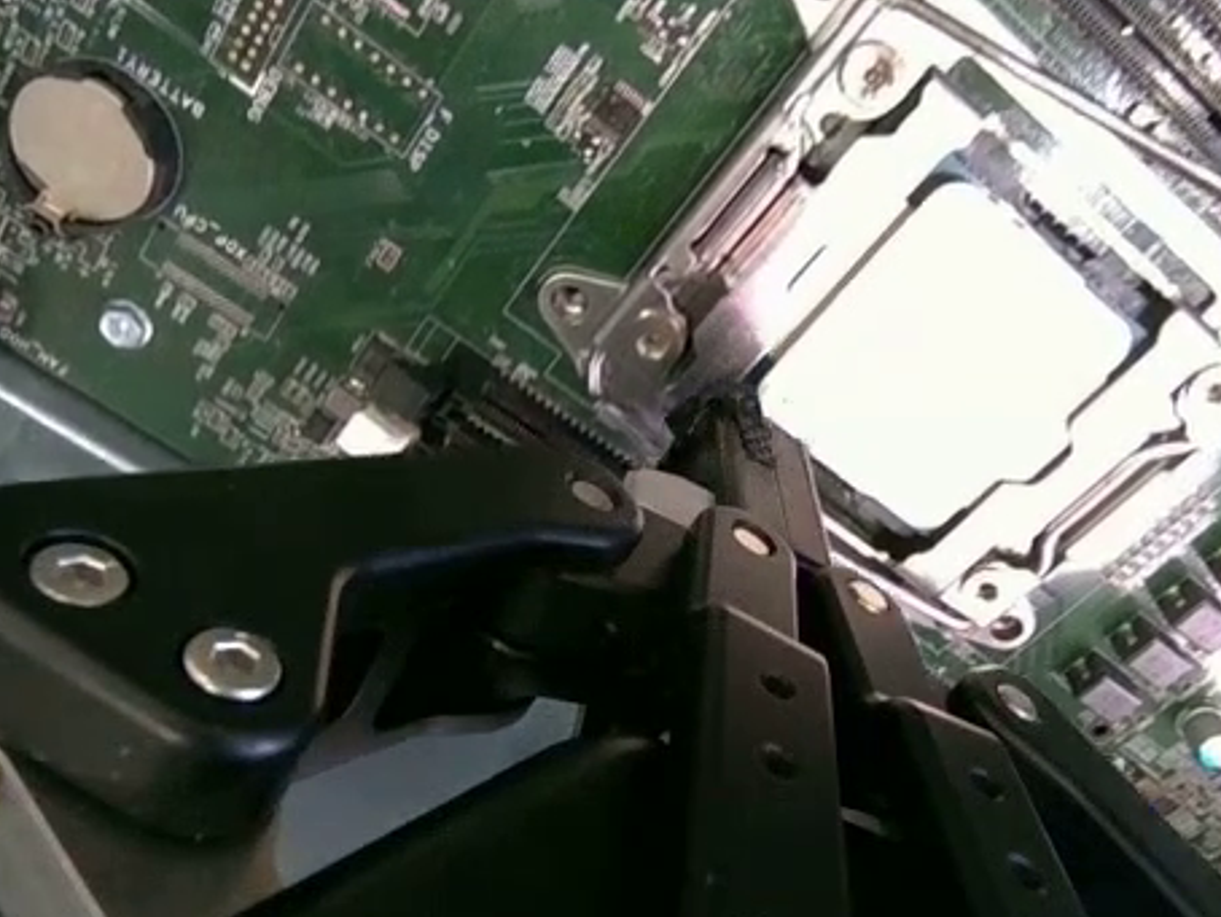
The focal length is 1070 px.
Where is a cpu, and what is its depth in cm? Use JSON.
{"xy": [956, 342], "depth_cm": 15.3}
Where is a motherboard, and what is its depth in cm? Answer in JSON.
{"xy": [423, 65], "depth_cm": 14.5}
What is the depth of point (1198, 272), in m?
0.153
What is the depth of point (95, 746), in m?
0.070
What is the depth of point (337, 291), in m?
0.162
